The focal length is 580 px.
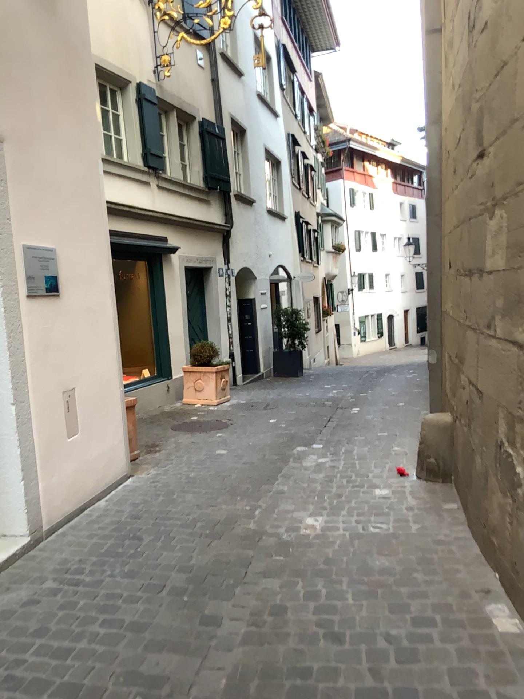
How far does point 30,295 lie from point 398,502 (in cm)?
262

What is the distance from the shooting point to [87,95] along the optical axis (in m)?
4.11

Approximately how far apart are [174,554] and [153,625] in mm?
681

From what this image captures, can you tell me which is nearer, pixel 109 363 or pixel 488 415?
pixel 488 415

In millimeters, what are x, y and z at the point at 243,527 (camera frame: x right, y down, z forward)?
(-108, 1119, 3496)

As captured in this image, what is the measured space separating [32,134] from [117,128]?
1428mm

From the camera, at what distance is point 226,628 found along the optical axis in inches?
94.6

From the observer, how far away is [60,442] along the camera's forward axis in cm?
361

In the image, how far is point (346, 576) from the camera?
2781 millimetres

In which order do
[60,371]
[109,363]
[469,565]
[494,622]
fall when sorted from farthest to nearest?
[109,363], [60,371], [469,565], [494,622]

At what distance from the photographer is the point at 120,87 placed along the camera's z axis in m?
4.86

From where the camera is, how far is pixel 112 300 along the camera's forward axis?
4.43 meters

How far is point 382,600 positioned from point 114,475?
2.50 m

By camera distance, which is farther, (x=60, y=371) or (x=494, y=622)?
(x=60, y=371)

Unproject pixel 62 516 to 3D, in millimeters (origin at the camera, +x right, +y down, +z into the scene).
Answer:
(-1238, 1089, 3615)

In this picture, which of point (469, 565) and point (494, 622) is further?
point (469, 565)

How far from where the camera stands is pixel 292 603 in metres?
2.57

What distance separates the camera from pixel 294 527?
3.46 m

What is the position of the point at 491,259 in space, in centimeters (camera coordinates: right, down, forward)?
(108, -39, 272)

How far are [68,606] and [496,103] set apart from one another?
2.90 meters

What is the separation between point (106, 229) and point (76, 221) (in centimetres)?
43

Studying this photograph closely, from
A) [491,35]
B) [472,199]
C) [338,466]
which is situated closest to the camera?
[491,35]

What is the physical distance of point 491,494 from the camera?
271 centimetres
